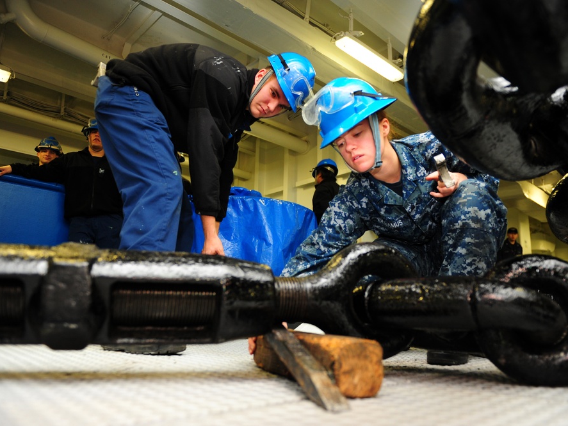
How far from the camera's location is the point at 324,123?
191 cm

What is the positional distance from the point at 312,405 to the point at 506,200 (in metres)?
10.4

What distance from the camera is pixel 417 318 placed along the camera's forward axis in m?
0.76

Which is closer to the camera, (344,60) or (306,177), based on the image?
(344,60)

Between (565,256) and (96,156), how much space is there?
1603 cm

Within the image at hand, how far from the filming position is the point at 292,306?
2.59 feet

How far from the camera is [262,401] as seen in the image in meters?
0.60

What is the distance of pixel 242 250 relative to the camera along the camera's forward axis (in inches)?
131

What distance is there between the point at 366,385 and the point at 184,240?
5.66ft

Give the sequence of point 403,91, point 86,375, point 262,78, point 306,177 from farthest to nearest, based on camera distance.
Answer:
point 306,177 > point 403,91 > point 262,78 > point 86,375

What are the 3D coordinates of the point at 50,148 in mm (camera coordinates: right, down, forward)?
(-2585, -711, 4714)

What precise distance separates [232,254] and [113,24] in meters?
4.31

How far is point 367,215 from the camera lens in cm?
201

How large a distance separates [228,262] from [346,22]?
5901 mm

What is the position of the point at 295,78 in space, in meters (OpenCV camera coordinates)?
(0.06, -0.70, 2.15)

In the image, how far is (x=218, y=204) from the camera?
186cm

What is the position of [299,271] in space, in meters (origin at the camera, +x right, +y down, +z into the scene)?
(0.06, 0.24, 1.72)

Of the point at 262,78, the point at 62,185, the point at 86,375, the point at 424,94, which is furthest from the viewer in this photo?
the point at 62,185

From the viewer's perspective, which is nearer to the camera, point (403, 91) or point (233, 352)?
point (233, 352)

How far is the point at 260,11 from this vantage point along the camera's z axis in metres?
4.41

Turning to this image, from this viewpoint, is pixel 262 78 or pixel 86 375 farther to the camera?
pixel 262 78

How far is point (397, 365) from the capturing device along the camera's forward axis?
41.8 inches

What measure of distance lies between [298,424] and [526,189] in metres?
10.1
